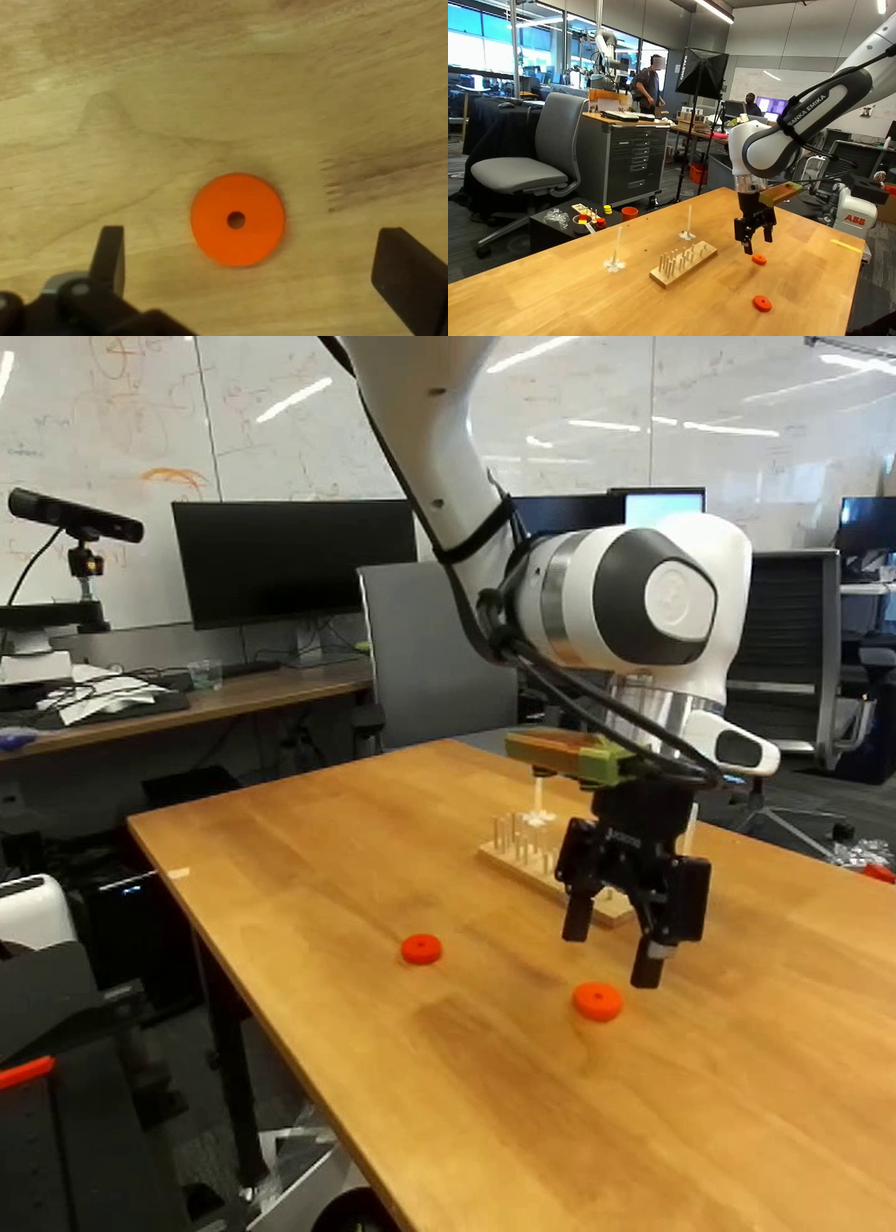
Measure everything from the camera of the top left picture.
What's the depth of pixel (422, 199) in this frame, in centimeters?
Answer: Roughly 19.9 centimeters.
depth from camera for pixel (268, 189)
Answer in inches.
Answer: Roughly 7.6 inches.
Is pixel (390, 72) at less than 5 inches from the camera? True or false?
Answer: False.
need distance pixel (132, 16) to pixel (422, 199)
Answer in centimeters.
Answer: Roughly 14.0 centimeters.
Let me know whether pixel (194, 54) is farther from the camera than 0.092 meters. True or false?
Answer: True.
